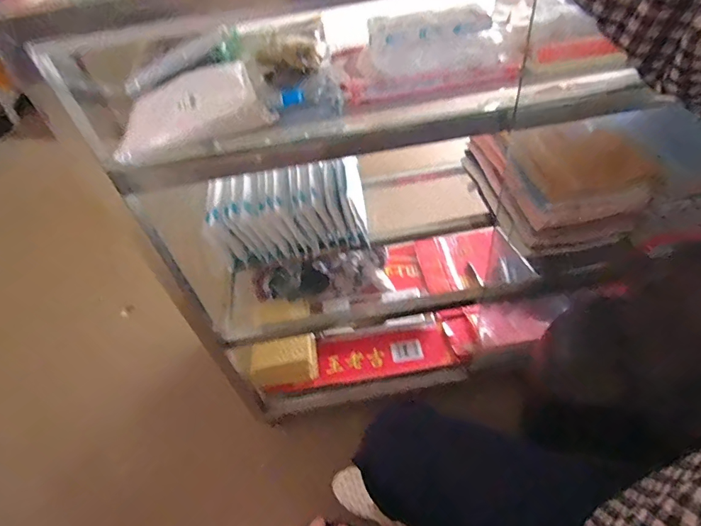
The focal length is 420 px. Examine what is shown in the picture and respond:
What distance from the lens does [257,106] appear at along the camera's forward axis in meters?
0.495

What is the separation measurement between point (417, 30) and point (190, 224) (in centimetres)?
55.3

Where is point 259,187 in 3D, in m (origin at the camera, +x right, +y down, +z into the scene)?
(-0.176, -0.145, 0.813)

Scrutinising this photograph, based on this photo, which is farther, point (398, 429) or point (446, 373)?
point (446, 373)

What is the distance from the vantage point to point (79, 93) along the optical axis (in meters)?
0.547

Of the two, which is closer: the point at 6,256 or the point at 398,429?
the point at 398,429

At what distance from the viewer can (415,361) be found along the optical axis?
966 mm

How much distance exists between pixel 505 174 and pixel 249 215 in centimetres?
49.1

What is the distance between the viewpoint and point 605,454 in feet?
1.630

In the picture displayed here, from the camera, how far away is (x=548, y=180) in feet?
2.359

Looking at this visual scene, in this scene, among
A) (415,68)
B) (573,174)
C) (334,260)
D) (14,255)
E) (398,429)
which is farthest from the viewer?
(14,255)

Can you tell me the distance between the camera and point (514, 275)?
1071 mm

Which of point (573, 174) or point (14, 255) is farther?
point (14, 255)

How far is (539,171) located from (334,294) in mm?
579

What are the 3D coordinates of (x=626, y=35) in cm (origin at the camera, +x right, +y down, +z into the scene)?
(16.3, -13.4, 24.9)

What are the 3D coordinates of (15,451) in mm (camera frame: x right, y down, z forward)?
(-842, 474, 1061)

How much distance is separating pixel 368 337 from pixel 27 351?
1.099 metres

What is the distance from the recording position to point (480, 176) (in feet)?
2.956

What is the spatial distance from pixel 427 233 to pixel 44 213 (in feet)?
5.639

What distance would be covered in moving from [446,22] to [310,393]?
0.770 meters

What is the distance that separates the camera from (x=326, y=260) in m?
1.037

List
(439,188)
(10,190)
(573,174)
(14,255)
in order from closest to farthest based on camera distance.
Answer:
(573,174) → (439,188) → (14,255) → (10,190)

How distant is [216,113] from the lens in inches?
19.19
